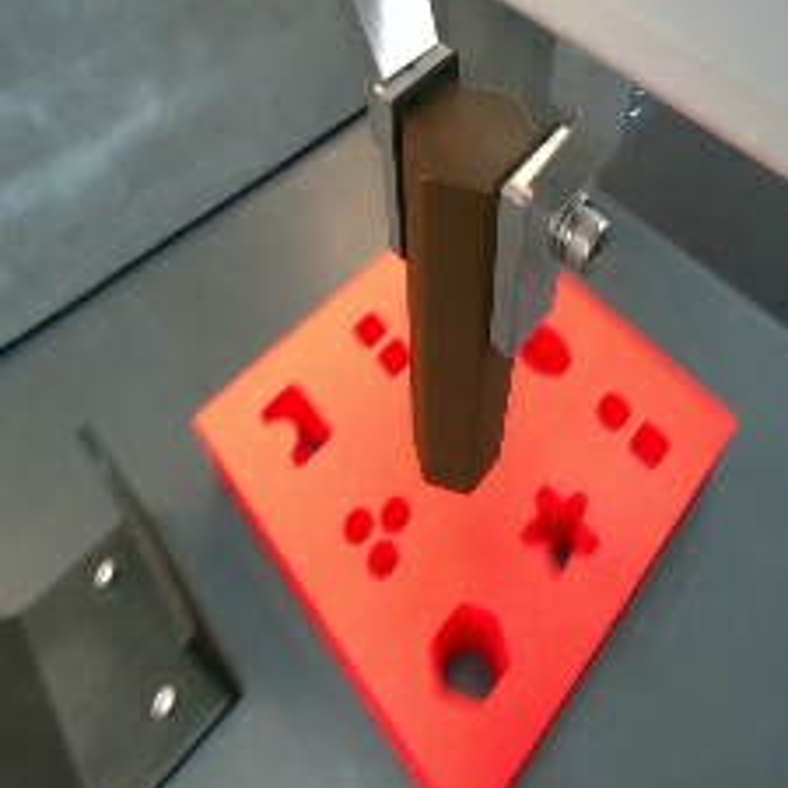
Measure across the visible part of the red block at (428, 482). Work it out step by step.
Real size ≈ 23.0 cm
Edges: (273, 349), (605, 634)
Size in the image = √((605 - 273)² + (634 - 349)²) = 438 px
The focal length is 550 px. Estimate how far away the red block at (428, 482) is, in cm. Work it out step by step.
Distance from the camera = focal length × real size / size in the image = 550 × 23.0 / 438 = 28.9 cm
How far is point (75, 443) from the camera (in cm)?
37.7
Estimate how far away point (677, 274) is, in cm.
44.6
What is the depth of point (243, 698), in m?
0.298
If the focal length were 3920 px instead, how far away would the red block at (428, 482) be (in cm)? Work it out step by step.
Distance from the camera = focal length × real size / size in the image = 3920 × 23.0 / 438 = 205.8 cm
